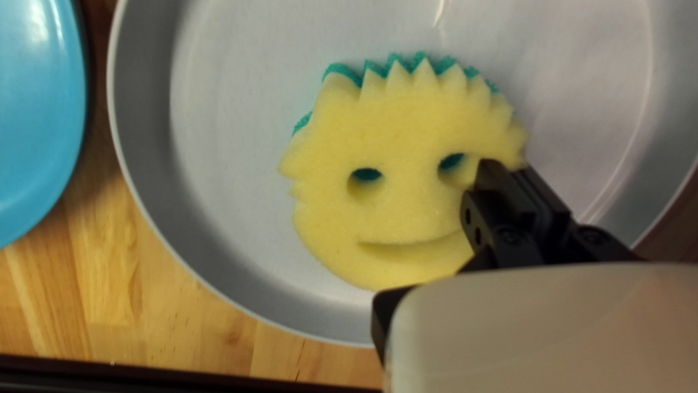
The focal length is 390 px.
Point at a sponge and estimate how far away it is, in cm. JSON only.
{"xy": [401, 128], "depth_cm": 14.3}
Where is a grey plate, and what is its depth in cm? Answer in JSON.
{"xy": [219, 63], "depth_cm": 16.2}
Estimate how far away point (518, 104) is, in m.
0.177
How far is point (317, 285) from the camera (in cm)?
23.0
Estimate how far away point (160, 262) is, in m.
0.221
